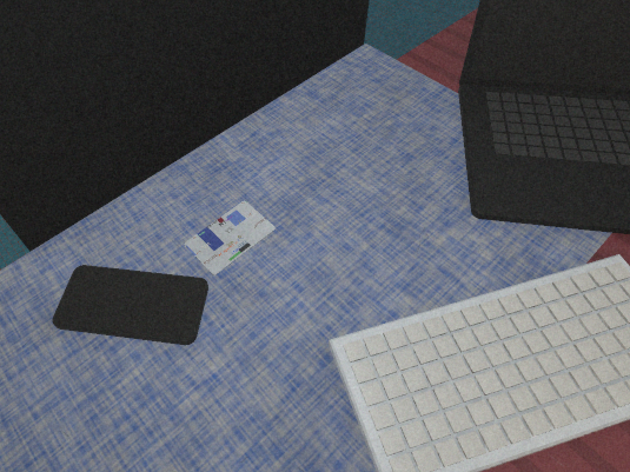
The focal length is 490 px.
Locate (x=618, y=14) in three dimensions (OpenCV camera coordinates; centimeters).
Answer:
(34.8, -25.7, 58.6)

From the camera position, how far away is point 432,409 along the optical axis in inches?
16.39

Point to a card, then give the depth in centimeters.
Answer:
[229,237], 52.1 centimeters

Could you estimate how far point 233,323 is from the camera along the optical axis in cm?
46.7

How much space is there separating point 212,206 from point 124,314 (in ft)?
0.51

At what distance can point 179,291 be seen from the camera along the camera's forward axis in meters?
0.47

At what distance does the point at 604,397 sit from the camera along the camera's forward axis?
429 millimetres

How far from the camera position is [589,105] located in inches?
25.05

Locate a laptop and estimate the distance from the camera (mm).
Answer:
(607, 75), 635 mm

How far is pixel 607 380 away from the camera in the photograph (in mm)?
437

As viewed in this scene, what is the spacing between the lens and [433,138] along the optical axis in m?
0.61

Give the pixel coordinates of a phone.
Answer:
(132, 304)

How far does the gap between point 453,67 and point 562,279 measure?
1.144ft

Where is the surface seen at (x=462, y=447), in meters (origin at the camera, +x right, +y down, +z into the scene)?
(0.111, 0.162, 0.401)

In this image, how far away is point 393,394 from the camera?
421 millimetres
